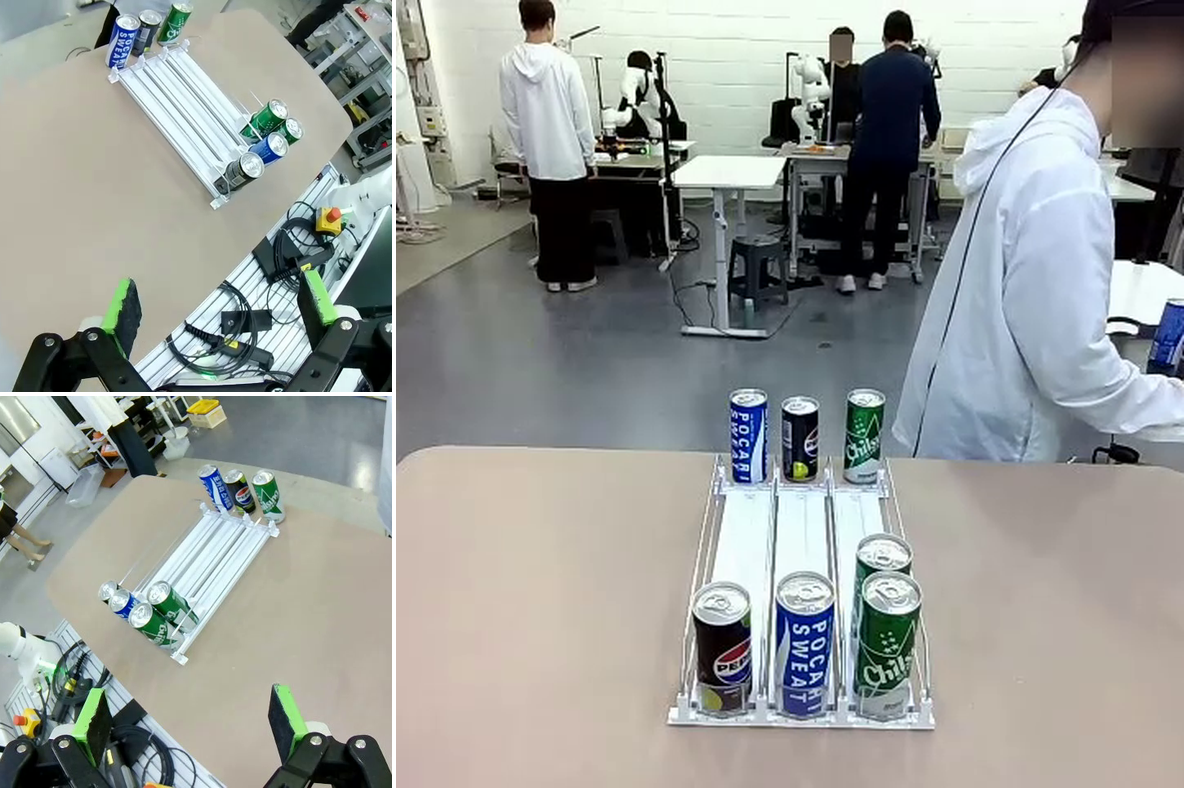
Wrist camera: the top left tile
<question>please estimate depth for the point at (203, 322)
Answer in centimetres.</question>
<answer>Approximately 68.7 centimetres.</answer>
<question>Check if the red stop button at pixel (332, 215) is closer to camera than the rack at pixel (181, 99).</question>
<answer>No.</answer>
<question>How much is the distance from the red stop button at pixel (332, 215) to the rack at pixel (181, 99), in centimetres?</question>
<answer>Approximately 55.9 centimetres.</answer>
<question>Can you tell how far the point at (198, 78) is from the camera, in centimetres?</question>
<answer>Approximately 71.1 centimetres.</answer>
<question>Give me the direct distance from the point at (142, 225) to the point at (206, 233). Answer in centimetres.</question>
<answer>Approximately 13.3 centimetres.</answer>
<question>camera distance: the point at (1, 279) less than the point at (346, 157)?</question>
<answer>Yes.</answer>
